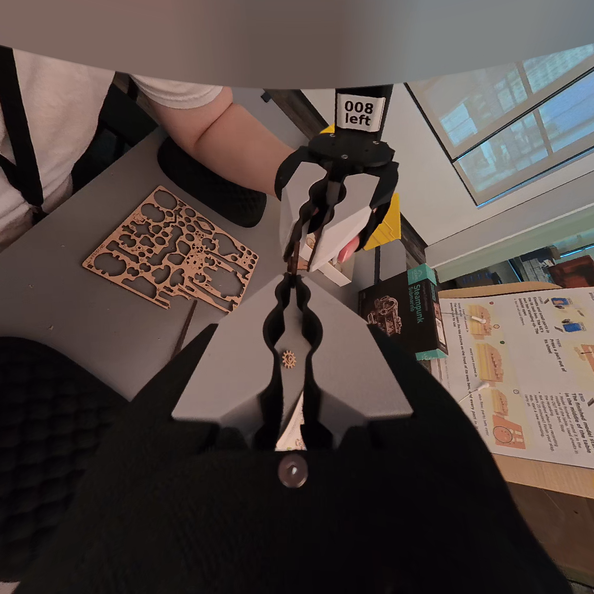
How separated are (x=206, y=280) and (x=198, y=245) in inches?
2.24

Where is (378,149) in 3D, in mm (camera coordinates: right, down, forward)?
(71, -127, 215)

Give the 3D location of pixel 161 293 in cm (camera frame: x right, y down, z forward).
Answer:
(-17.3, -0.4, 32.0)

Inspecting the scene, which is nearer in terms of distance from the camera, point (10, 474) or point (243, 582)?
point (243, 582)

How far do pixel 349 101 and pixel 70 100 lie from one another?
0.255 meters

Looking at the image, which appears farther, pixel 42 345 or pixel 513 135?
pixel 513 135

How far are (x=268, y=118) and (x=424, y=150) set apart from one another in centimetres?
273.5

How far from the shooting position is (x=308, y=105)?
254.0 cm

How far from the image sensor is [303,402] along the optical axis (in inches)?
15.77

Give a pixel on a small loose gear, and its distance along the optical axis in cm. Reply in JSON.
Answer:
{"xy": [289, 359], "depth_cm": 40.6}

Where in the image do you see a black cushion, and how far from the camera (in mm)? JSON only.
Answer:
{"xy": [208, 192], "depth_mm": 405}

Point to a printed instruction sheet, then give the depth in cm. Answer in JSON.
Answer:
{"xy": [520, 369], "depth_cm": 40.8}

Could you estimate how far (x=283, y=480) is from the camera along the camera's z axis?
0.050 meters

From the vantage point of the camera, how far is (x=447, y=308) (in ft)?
1.710

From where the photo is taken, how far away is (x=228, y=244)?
1.361 feet

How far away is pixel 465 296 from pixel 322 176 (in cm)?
48.0

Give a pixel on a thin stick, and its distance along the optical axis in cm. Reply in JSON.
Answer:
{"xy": [186, 328], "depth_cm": 32.5}

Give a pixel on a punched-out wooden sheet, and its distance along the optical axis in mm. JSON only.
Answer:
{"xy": [170, 250], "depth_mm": 346}

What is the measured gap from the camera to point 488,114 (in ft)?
7.825

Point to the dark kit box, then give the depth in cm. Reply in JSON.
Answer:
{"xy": [402, 315], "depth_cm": 49.5}

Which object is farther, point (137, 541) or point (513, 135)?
point (513, 135)

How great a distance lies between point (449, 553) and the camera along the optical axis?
0.132 ft

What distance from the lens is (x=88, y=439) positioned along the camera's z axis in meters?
0.221
